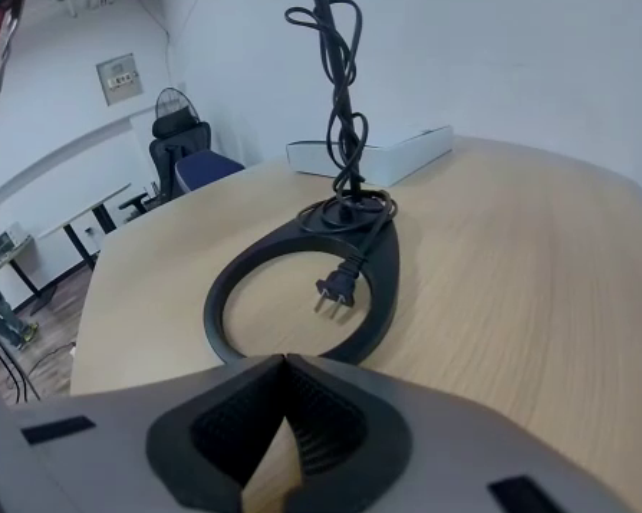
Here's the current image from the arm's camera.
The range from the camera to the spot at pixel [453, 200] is 26 centimeters.
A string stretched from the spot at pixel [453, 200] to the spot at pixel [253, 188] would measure 36 centimeters.
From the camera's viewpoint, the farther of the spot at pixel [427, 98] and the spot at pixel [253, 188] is the spot at pixel [427, 98].
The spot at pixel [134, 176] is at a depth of 191 centimeters.
